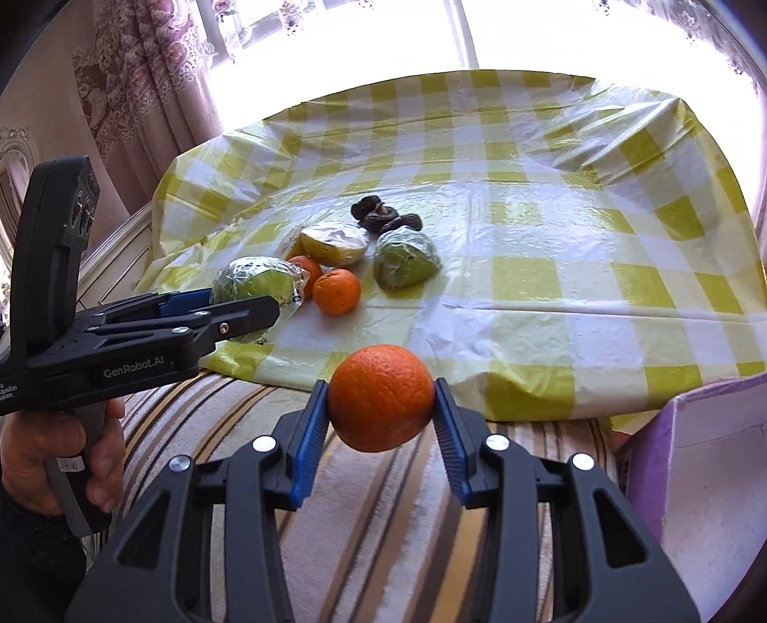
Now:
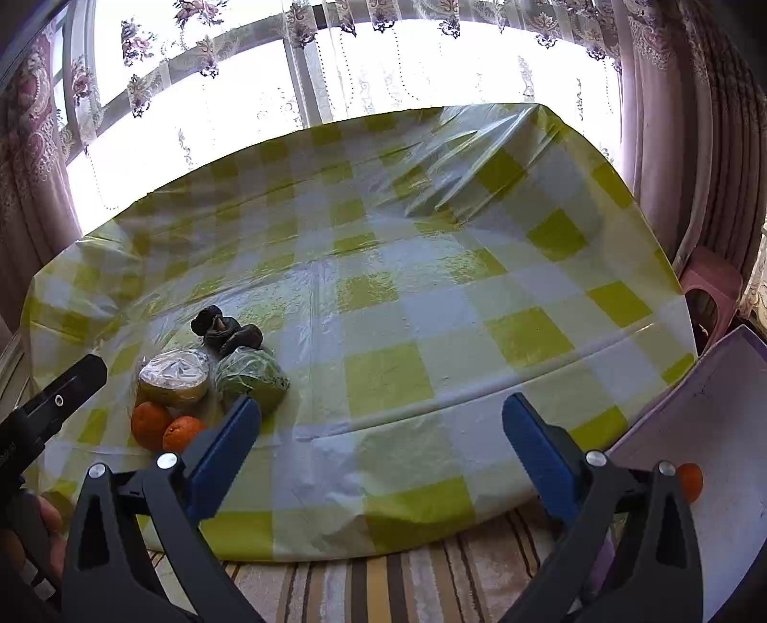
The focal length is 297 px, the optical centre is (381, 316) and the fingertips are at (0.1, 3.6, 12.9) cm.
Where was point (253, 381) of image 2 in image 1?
[415, 250]
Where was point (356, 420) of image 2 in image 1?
[496, 302]
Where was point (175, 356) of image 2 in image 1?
[334, 227]
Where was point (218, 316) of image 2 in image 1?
[380, 203]
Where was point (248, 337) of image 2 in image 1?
[411, 221]
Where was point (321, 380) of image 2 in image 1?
[471, 267]
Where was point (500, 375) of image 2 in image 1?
[616, 303]
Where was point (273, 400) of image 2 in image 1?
[427, 273]
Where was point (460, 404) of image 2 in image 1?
[581, 314]
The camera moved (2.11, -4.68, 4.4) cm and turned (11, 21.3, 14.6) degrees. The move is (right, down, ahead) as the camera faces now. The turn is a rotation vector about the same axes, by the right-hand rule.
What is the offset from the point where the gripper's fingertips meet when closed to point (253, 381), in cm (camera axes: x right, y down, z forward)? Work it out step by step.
Match in image 1: (415, 250)
Lens distortion: too large to triangulate
Depth ≈ 18.9 cm
Right of the camera ≈ -8.9 cm
Down from the camera ≈ 4.5 cm
Offset = (right, down, depth) - fingertips = (-8.9, 4.5, 18.9) - (0.1, 3.6, 12.9) = (-9.0, 0.9, 6.0) cm
Would the fingertips close on that exact spot? no
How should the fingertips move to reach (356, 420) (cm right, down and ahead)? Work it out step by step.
Match in image 1: (496, 302)
Lens distortion: too large to triangulate
Depth ≈ 18.3 cm
Right of the camera ≈ -1.6 cm
Down from the camera ≈ 6.8 cm
Offset = (right, down, depth) - fingertips = (-1.6, 6.8, 18.3) - (0.1, 3.6, 12.9) = (-1.7, 3.2, 5.4) cm
Would the fingertips close on that exact spot? no
